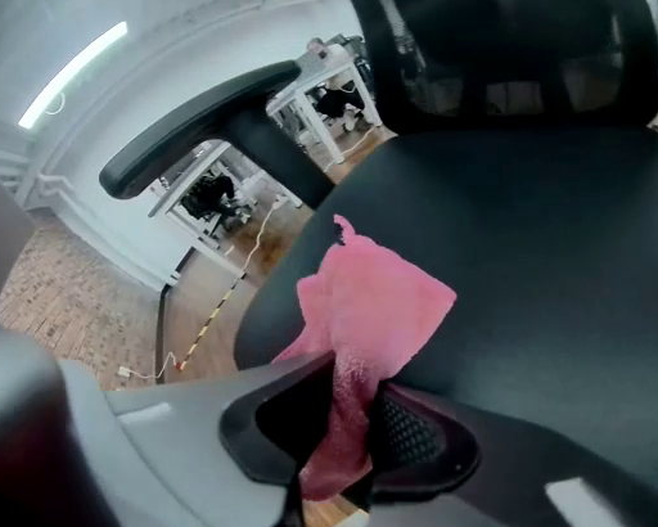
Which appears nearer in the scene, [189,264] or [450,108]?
[450,108]

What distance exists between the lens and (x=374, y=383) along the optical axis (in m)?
0.094

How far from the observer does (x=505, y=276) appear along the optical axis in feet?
0.297

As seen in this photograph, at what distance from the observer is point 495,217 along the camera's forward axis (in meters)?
0.115

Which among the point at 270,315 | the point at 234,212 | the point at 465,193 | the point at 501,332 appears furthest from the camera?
the point at 234,212

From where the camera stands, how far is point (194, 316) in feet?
5.075

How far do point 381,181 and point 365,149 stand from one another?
157.7cm

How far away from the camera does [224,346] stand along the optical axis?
106.3 centimetres

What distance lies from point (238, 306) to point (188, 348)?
0.694 metres

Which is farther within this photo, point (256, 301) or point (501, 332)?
point (256, 301)

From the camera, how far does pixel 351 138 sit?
1873 millimetres

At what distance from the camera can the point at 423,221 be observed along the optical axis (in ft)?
0.497

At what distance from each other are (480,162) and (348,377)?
0.234m

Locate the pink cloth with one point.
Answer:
[373, 312]

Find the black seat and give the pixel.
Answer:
(559,248)

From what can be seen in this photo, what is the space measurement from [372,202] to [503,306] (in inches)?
6.20

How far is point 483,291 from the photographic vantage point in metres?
0.095

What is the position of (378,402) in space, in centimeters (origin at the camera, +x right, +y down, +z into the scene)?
(2.4, 7.4, 8.7)

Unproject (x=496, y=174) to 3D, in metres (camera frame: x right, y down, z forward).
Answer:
(0.158, -0.088, 0.136)
